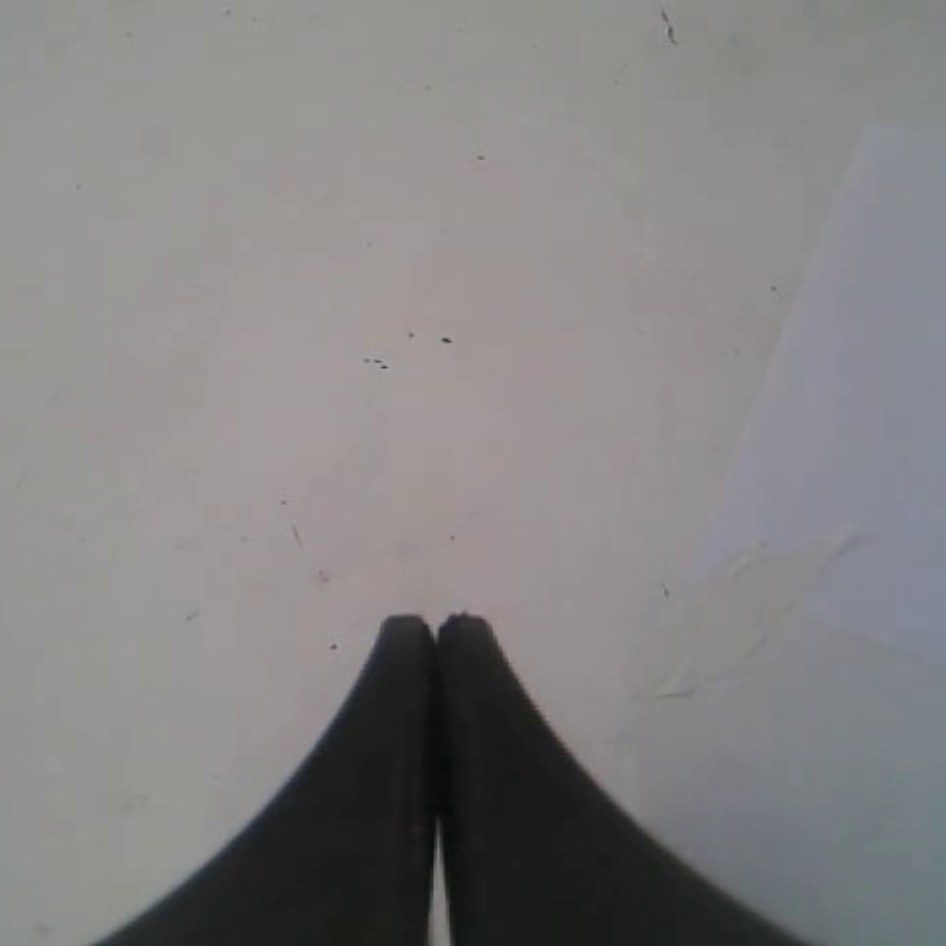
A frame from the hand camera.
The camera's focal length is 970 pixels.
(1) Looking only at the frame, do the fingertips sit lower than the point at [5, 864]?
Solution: no
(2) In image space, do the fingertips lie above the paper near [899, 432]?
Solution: no
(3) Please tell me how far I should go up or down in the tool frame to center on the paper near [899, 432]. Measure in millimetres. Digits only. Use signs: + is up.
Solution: -26
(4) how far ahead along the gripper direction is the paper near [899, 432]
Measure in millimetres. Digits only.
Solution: 158
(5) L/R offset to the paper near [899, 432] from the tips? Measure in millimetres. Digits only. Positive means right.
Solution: 134
